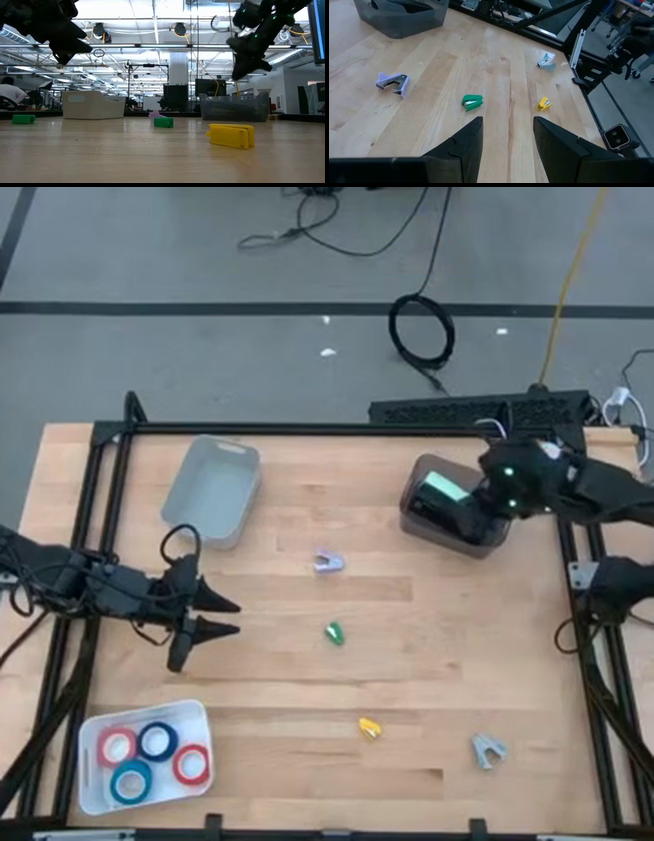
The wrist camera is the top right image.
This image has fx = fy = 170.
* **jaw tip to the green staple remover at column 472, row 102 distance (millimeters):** 197
